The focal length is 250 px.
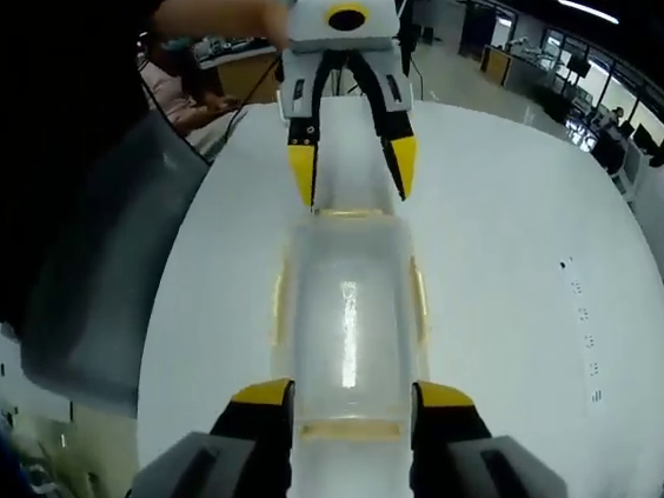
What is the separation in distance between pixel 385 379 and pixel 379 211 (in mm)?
206

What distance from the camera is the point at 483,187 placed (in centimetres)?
34.2

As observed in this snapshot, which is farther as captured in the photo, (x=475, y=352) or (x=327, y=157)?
(x=327, y=157)

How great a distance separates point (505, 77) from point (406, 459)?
5.069 metres

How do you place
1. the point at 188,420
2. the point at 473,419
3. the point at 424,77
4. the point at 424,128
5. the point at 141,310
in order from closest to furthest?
1. the point at 473,419
2. the point at 188,420
3. the point at 141,310
4. the point at 424,128
5. the point at 424,77

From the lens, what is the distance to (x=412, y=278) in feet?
0.863

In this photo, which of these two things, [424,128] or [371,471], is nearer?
[371,471]

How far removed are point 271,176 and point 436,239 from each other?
0.264 meters

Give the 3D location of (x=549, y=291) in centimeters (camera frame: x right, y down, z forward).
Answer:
(29.1, 5.3, 23.4)

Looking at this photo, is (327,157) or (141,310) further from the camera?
(327,157)

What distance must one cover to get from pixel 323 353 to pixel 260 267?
124 mm

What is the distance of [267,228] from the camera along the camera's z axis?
314 mm

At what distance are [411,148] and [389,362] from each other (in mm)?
191

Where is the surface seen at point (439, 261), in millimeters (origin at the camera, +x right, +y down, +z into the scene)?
(127, 15, 272)

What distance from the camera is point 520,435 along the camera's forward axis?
146 millimetres

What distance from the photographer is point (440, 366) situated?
207mm

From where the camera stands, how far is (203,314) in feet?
0.830

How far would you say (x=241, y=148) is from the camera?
1.425 ft

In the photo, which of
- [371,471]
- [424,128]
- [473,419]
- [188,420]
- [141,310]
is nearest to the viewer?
[473,419]

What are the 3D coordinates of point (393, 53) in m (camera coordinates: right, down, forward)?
(0.046, -0.159, 0.149)

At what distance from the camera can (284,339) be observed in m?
0.234

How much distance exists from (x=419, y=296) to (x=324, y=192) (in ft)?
0.633

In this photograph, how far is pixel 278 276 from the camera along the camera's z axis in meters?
0.276
